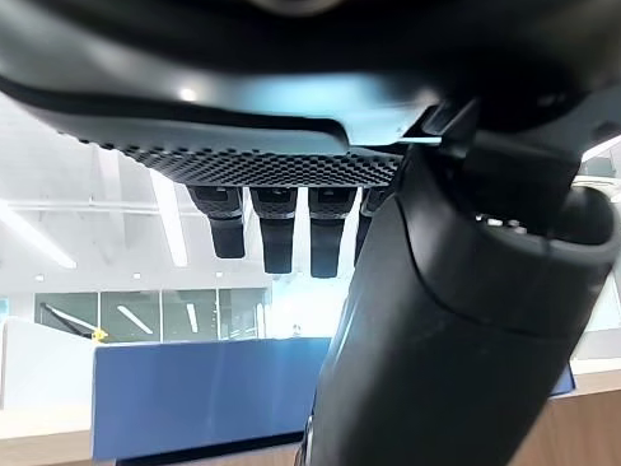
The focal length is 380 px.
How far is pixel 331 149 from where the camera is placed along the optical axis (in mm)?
69

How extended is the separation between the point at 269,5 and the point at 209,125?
0.83 inches

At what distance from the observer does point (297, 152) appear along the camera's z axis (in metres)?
0.072

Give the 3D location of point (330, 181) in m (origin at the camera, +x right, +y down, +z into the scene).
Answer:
(0.005, -0.013, 0.096)

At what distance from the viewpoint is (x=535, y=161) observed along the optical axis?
5.7cm

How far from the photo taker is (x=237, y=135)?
66 mm

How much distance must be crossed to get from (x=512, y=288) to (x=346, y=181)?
4.7 cm

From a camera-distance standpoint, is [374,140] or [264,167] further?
[264,167]

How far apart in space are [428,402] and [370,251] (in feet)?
0.096

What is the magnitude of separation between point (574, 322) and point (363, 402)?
0.039m

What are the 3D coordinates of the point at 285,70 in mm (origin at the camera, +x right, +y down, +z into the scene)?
(-4, -22, 56)

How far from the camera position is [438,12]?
0.163 feet

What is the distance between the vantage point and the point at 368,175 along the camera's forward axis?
8.8 centimetres

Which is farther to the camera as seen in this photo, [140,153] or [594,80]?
[140,153]

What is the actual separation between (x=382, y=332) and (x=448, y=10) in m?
0.050

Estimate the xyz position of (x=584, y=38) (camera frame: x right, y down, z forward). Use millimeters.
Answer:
(33, -23, 48)

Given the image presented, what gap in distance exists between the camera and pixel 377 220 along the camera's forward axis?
7.4cm

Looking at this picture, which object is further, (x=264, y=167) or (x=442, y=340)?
(x=264, y=167)

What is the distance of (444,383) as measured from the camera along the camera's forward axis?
0.064 metres

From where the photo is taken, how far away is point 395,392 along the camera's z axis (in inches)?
2.68
